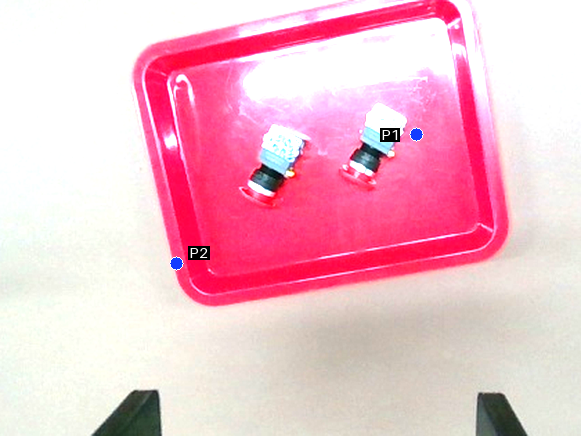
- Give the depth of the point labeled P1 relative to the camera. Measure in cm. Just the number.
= 51.8
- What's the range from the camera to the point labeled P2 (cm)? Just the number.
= 55.1
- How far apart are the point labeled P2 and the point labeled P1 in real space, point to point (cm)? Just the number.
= 27.1
